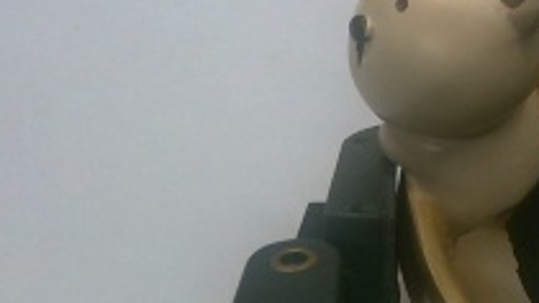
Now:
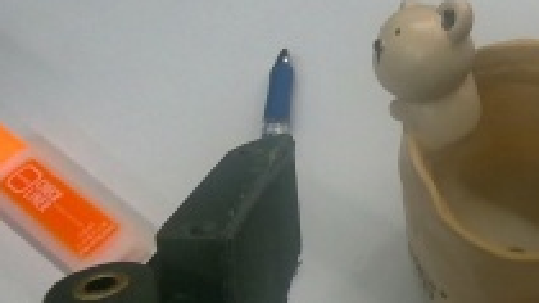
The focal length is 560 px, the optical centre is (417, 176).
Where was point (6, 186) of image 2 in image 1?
out of view
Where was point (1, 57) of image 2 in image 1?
out of view
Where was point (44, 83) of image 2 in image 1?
out of view
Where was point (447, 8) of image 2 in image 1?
moved
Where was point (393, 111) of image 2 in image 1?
moved
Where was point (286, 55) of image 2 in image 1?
out of view
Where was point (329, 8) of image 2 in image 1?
out of view
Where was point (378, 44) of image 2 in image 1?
moved
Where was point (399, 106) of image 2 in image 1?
moved
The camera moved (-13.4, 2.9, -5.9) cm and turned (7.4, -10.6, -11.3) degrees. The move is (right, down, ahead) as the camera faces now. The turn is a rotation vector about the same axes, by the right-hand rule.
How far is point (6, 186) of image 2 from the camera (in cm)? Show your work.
In image 1: out of view, so can't triangulate
Estimated depth ~ 23.2 cm
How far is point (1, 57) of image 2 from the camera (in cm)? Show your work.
In image 1: out of view, so can't triangulate
Estimated depth ~ 31.9 cm
